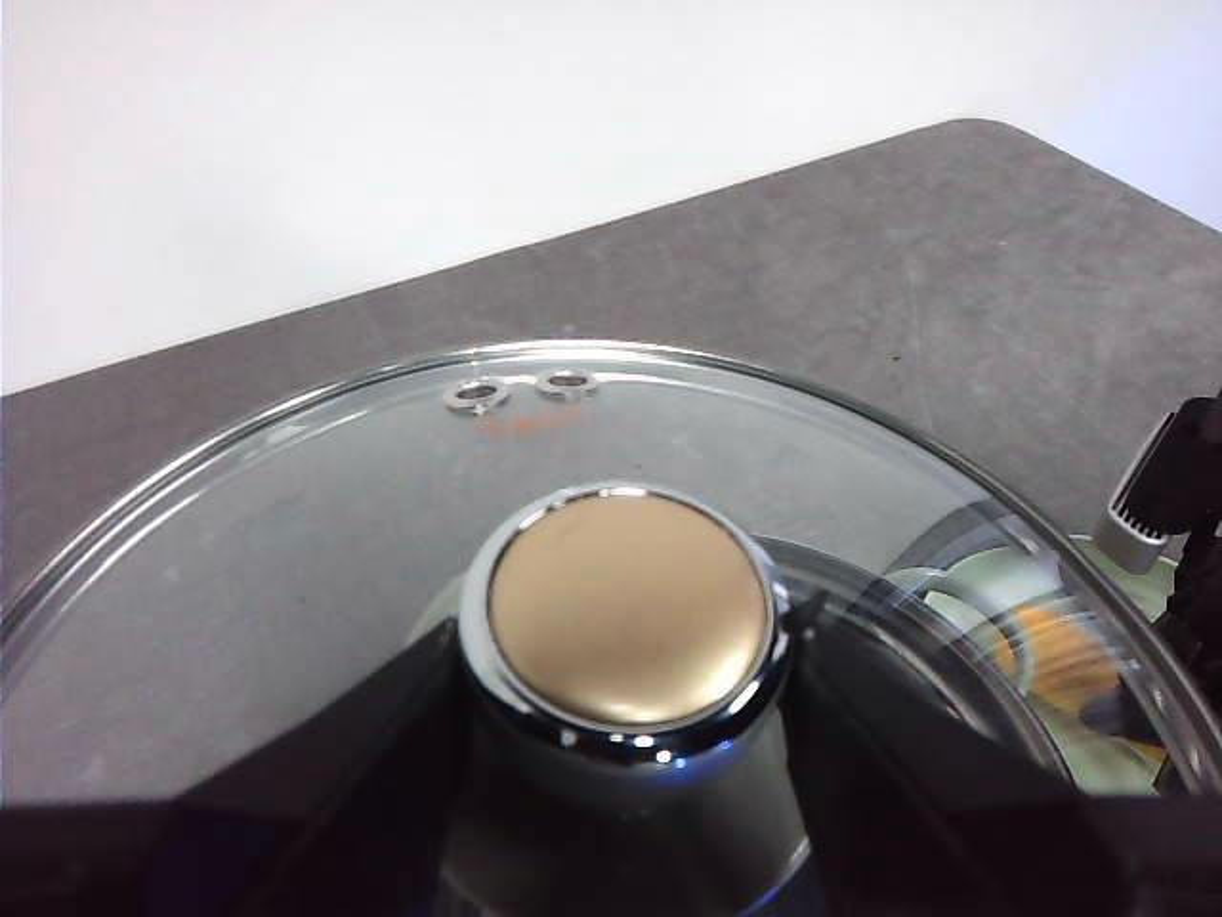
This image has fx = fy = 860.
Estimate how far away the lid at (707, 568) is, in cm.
17.1
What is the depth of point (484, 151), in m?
0.70
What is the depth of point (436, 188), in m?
0.70
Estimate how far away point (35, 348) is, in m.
0.62
